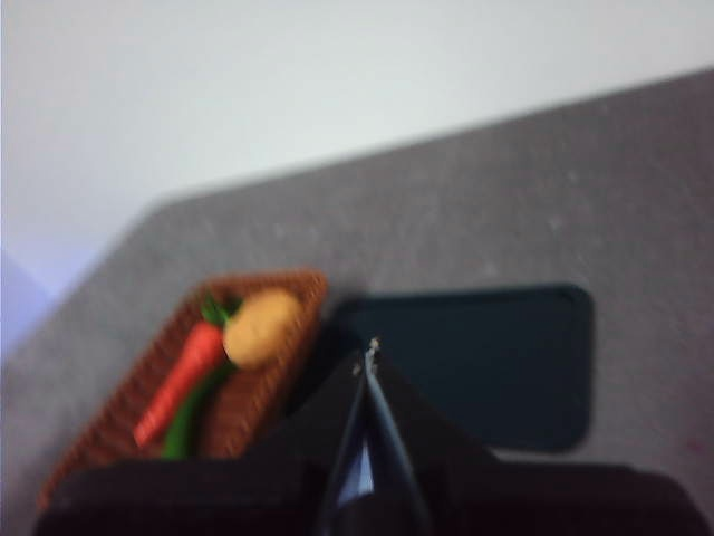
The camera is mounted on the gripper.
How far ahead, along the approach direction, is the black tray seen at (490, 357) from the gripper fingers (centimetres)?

Approximately 27.5 cm

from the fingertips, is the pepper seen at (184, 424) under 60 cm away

Yep

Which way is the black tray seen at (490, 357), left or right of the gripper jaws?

Right

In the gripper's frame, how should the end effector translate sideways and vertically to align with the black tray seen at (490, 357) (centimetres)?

10.8 cm right / 16.0 cm down

